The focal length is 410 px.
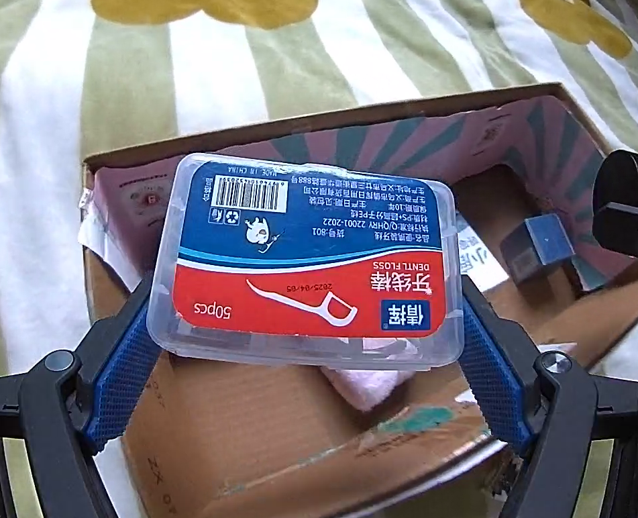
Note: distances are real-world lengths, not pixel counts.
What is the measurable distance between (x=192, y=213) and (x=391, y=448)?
0.136 meters

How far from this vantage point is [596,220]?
0.132 metres

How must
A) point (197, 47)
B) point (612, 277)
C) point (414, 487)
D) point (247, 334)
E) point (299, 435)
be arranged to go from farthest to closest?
point (197, 47), point (612, 277), point (299, 435), point (414, 487), point (247, 334)

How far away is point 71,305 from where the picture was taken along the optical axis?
215 millimetres

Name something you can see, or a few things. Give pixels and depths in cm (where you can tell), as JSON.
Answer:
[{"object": "clear floss case", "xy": [308, 257]}, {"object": "small blue box", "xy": [543, 246], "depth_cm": 25.8}]

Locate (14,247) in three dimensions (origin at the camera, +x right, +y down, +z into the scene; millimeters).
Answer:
(-186, 4, 206)

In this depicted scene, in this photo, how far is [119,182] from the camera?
18.1 centimetres

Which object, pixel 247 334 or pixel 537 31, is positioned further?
pixel 537 31

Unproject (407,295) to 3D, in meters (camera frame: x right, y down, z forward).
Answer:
(0.021, 0.009, 0.098)

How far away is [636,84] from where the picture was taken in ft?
1.407

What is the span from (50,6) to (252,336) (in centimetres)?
40.0

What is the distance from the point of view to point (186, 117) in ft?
0.862

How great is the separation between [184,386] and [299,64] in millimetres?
257

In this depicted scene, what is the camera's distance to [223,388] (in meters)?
0.227

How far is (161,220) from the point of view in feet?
0.724

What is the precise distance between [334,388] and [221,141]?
154 millimetres

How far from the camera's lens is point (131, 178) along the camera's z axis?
0.184 meters

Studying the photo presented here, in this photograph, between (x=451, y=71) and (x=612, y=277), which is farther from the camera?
(x=451, y=71)
